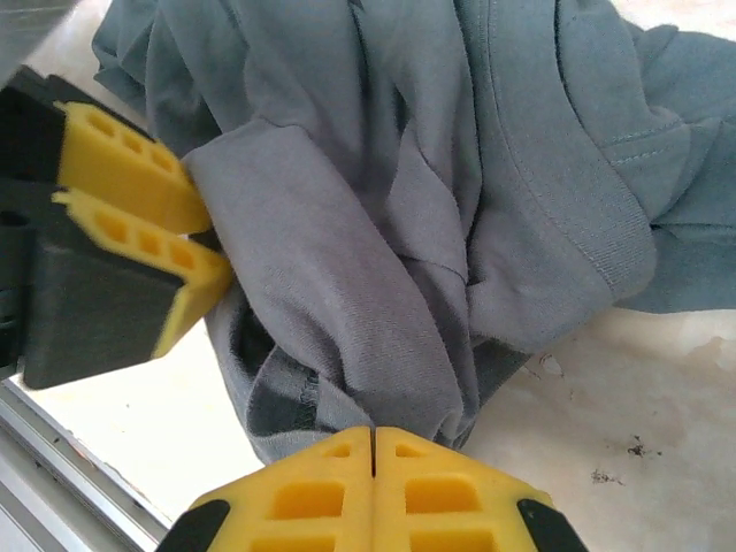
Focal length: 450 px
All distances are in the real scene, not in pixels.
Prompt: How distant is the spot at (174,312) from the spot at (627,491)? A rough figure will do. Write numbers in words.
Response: Seventeen centimetres

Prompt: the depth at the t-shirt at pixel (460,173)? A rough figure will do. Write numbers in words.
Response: Seventeen centimetres

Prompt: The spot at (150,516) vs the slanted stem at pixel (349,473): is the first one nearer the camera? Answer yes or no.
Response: Not in frame

